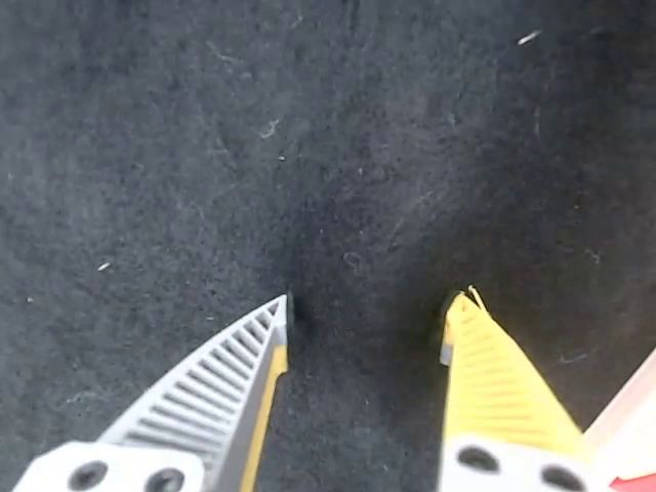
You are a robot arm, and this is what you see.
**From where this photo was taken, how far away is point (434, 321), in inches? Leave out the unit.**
5.4

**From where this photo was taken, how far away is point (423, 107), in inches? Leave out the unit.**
4.6

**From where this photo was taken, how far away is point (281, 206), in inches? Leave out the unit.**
5.0

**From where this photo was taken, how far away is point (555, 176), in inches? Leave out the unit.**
4.8

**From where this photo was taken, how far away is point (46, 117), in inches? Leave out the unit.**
4.8

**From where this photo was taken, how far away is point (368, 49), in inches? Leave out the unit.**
4.5

